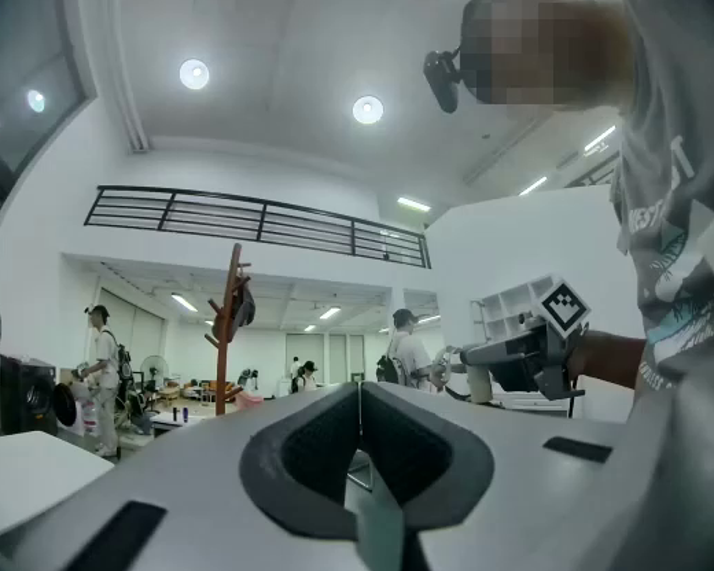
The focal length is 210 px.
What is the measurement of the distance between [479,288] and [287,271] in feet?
8.81

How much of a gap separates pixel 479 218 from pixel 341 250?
7.376 feet

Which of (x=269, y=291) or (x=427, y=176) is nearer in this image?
(x=269, y=291)

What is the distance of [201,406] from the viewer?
411.5cm

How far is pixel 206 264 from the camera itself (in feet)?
7.42

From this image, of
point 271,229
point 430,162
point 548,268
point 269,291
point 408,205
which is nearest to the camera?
point 548,268

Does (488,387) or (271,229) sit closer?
(488,387)

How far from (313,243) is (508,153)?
5.22m

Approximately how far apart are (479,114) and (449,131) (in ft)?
2.45

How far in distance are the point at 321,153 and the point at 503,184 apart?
5.10 m

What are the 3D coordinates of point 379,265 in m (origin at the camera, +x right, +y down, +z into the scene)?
(0.357, -0.315, 3.246)

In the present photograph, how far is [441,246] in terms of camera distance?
352.2 centimetres

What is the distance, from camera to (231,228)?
268.0 centimetres

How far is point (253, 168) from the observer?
3182 mm

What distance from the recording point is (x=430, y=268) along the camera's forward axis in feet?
12.59

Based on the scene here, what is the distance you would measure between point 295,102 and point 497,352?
4.37m

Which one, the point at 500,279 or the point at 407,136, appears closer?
the point at 500,279

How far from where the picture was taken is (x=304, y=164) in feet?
11.76

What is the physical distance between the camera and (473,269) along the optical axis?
2.85 m

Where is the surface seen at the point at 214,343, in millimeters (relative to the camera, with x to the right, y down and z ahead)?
(-498, 206, 633)

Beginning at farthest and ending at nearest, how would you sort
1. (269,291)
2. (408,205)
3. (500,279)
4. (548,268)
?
(408,205) → (269,291) → (500,279) → (548,268)

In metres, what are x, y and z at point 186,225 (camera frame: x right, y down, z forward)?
(-2.455, -0.852, 2.421)

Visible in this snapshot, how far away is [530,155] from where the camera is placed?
12.666ft
